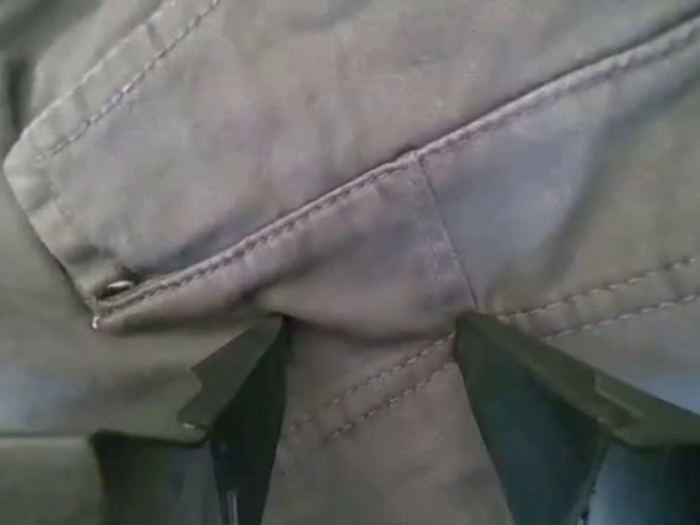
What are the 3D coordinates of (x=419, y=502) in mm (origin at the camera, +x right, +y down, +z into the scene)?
(16, 57, 113)

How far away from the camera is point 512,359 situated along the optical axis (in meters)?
0.082

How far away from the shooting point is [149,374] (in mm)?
119

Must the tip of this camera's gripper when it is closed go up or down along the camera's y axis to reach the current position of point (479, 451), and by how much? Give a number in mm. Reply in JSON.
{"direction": "down", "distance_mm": 24}

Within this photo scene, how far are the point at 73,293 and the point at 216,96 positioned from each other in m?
0.065

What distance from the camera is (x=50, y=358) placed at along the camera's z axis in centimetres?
11.9

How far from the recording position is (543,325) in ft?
0.339

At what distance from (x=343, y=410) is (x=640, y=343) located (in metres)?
0.066

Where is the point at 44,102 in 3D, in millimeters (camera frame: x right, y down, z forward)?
(-79, -41, 118)

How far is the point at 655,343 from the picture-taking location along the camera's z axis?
0.101m

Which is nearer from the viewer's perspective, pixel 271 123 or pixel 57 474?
pixel 57 474

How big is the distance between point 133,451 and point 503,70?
0.095 metres

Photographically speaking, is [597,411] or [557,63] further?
[557,63]

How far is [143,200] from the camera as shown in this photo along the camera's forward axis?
0.112 m

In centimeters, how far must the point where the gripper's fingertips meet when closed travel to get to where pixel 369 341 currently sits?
0.1

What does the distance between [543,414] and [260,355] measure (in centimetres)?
4.6

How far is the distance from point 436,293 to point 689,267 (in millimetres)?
51

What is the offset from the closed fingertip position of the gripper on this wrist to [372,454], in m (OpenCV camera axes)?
(0.000, 0.026, 0.002)

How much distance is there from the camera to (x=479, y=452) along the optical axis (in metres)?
0.107

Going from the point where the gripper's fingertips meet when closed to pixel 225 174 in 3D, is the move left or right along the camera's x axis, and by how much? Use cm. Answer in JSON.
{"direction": "left", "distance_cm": 3.5}

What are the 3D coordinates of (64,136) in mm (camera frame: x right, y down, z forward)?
(-70, -31, 113)

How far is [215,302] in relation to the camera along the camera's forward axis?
0.113 m

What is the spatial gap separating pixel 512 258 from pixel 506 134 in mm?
26

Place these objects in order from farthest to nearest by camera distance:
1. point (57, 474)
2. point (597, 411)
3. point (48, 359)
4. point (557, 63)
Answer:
point (48, 359)
point (557, 63)
point (597, 411)
point (57, 474)

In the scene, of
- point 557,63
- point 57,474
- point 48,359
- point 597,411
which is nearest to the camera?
point 57,474

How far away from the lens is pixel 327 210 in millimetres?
104
